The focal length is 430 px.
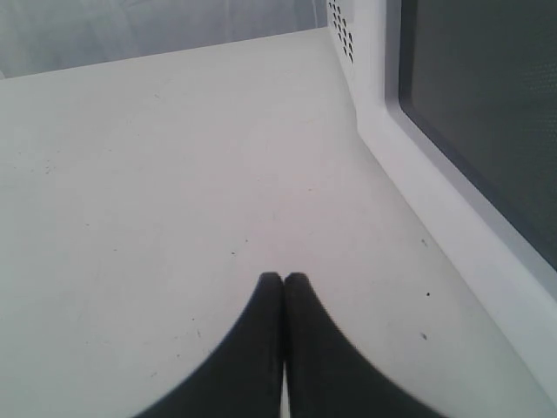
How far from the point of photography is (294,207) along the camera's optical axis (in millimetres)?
379

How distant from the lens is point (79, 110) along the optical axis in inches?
23.22

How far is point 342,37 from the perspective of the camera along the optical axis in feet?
1.541

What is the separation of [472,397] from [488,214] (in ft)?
0.326

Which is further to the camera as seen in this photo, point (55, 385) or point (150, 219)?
point (150, 219)

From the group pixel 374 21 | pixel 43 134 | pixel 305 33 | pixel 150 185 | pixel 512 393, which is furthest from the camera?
pixel 305 33

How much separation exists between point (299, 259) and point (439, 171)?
0.119 meters

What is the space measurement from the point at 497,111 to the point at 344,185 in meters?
0.173

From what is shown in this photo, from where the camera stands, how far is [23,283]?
0.347m

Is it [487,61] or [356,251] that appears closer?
[487,61]

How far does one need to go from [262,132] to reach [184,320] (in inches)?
9.82

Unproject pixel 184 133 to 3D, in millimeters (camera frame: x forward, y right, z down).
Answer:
(509, -110, -66)

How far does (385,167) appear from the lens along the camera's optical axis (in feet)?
1.255

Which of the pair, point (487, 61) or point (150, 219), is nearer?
point (487, 61)

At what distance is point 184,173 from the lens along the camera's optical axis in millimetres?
445

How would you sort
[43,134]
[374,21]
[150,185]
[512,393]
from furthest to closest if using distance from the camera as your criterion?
[43,134]
[150,185]
[374,21]
[512,393]

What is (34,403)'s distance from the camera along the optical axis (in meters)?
0.259

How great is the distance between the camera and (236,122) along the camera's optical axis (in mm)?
512

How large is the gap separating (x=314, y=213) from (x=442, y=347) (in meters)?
0.150

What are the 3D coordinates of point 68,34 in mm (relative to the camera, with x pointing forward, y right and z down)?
(783, -377, -281)

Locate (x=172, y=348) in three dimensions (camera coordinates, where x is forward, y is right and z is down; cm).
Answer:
(27.8, -6.7, 10.2)

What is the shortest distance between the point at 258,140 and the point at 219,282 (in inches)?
7.79

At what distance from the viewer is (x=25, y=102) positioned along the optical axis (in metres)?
0.630
